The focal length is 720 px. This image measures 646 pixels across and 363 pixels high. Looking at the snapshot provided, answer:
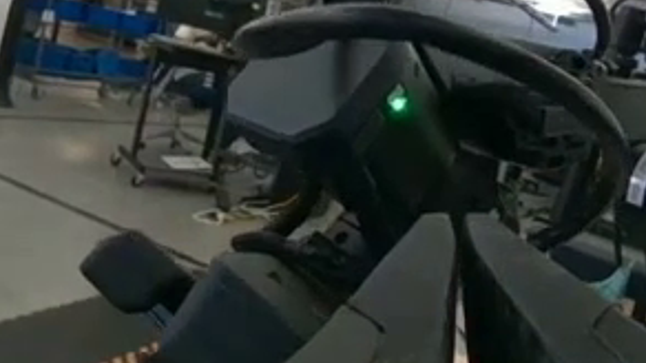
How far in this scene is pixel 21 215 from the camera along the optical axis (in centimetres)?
398.9

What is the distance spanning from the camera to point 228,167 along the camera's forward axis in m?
5.588

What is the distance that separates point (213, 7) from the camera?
16.648 feet

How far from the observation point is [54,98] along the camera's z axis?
275.37 inches

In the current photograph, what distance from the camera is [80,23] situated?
6.360 m

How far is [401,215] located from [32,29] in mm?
6714

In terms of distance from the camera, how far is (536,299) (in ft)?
0.245

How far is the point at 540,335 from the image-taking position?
68 mm

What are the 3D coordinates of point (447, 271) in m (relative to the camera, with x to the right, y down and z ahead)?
(0.015, 0.010, 0.084)

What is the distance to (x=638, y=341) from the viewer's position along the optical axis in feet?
0.214

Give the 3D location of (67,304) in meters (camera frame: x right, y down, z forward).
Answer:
(-1.032, 0.494, 3.086)

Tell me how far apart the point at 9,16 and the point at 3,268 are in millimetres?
3712

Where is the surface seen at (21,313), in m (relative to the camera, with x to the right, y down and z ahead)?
(-1.149, 0.498, 2.918)

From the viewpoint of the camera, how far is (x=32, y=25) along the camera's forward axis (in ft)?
20.790
